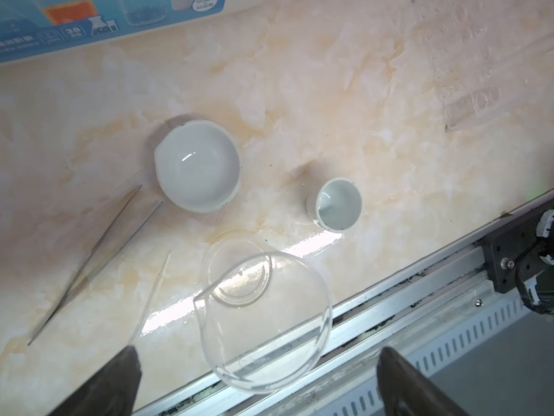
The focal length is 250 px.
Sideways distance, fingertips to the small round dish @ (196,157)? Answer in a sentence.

Lining my fingers up with the small round dish @ (196,157) takes a sideways move of 4.6cm left.

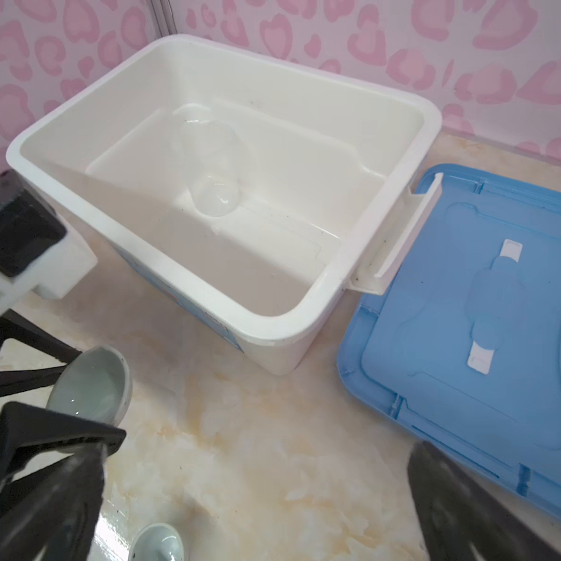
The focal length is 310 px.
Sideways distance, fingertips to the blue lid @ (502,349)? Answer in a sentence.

Lining my fingers up with the blue lid @ (502,349) takes a sideways move of 24.8cm right.

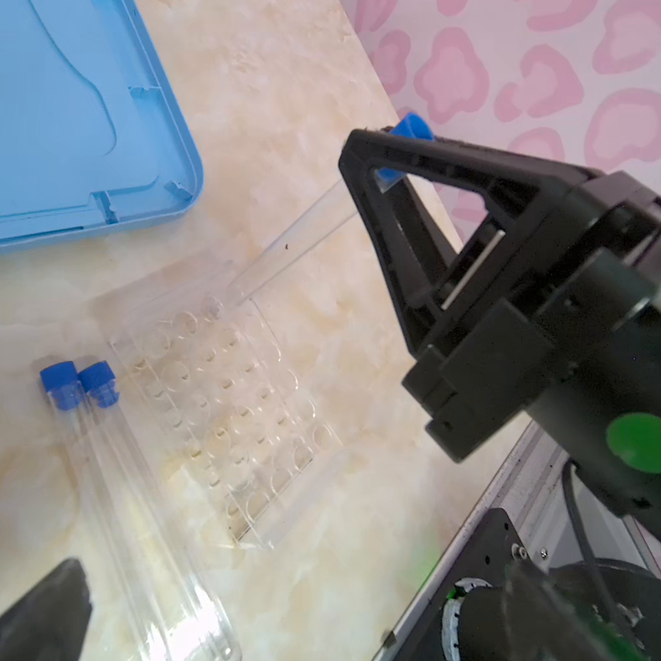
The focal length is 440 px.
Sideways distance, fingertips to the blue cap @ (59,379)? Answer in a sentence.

Lining my fingers up with the blue cap @ (59,379) takes a sideways move of 10.9cm left.

